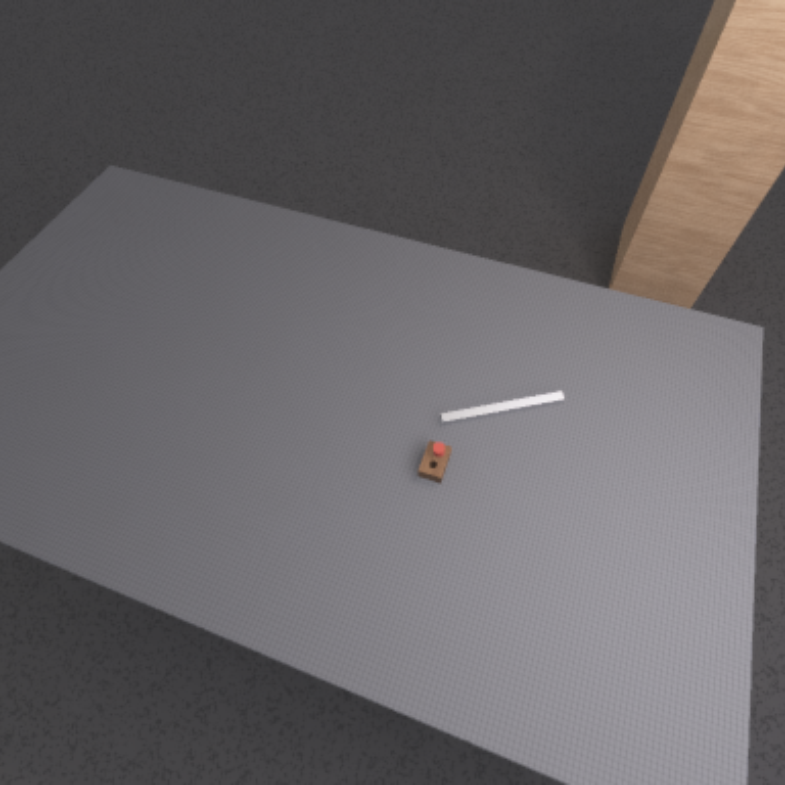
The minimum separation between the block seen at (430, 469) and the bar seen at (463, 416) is 51 mm.
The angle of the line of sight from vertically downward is 31 degrees.
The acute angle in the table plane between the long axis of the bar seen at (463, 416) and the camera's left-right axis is 10 degrees.
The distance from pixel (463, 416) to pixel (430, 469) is 131 mm.
